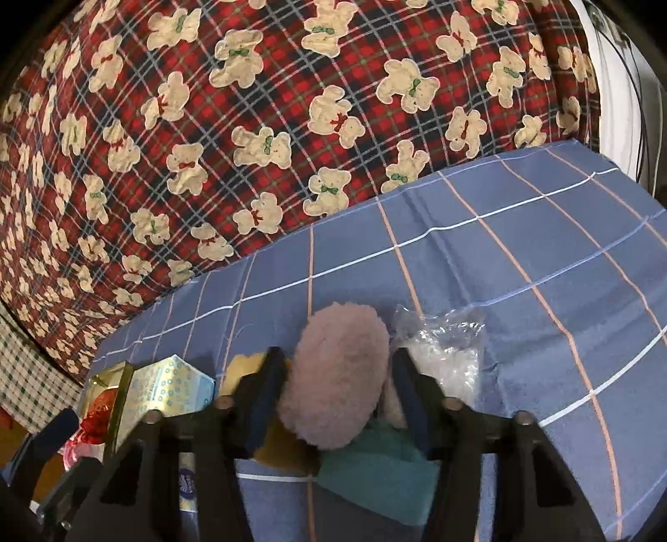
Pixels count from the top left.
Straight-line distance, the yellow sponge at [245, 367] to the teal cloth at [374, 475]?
Estimated: 9.0 cm.
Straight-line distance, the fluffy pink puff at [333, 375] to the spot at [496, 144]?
Estimated: 34.7 cm.
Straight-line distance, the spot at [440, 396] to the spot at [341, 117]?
Estimated: 28.2 cm.
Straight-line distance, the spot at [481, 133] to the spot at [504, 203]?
Estimated: 12.1 cm.
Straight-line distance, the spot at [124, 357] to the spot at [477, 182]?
Estimated: 62.1 cm.
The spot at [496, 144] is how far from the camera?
Looks like 25.3 cm.
